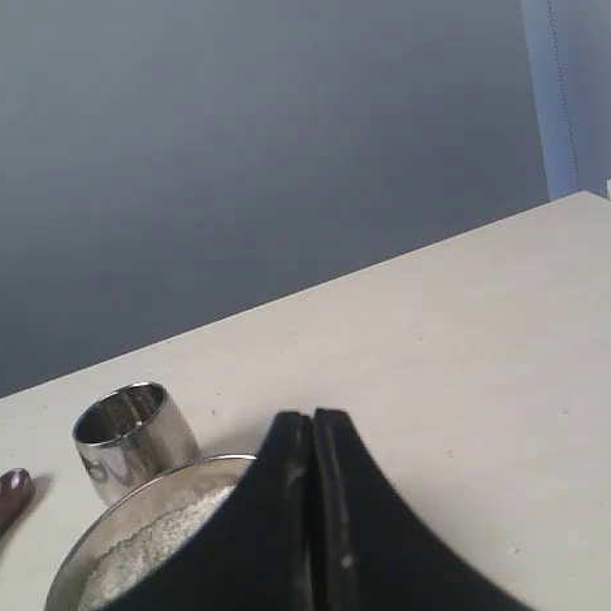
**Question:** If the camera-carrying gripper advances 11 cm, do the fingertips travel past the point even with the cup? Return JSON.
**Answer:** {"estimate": false}

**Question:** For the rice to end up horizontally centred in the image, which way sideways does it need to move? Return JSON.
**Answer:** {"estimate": "right"}

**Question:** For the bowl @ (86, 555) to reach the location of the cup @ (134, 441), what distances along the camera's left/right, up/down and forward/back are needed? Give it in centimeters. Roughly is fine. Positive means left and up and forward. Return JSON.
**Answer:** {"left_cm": -1, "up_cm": 5, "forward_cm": 5}

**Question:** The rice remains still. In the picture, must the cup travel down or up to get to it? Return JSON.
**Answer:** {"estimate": "down"}

